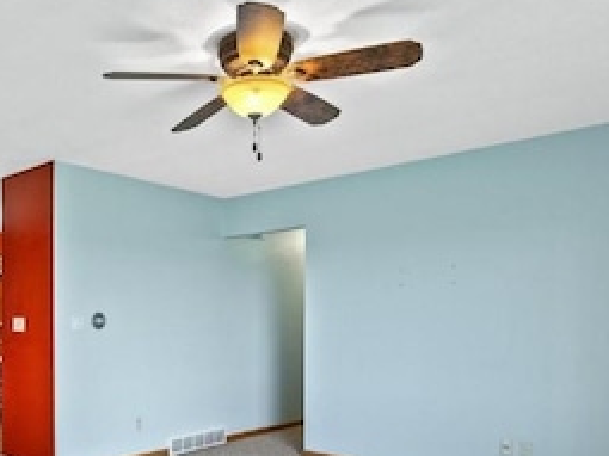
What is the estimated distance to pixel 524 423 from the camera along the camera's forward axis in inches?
179

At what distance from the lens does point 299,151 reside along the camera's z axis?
4692 mm

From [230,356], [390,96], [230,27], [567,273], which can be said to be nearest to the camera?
[230,27]

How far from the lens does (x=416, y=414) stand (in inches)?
195

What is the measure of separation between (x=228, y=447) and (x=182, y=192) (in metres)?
2.47

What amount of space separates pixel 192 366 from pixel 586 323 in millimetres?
3075

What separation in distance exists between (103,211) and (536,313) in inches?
129

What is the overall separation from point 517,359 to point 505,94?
1873mm

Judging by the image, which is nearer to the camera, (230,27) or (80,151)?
(230,27)

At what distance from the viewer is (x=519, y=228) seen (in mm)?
4776

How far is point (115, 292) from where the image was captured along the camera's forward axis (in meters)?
4.85

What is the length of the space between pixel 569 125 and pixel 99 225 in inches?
132

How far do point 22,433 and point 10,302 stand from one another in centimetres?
113

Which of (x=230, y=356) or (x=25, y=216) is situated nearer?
(x=25, y=216)

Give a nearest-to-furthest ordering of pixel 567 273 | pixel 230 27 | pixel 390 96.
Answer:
pixel 230 27 → pixel 390 96 → pixel 567 273

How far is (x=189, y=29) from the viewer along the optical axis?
8.70 feet

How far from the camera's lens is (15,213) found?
4763mm

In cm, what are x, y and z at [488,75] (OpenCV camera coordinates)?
(85, -73, 354)

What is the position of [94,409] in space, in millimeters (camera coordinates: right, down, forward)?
(-1704, 1472, 4508)

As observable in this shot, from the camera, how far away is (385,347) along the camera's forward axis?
5145 mm

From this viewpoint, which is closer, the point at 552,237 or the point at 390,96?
the point at 390,96

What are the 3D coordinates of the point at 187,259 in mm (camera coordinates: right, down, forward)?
(-1137, 300, 5643)

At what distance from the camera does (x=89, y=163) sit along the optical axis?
4.66 meters
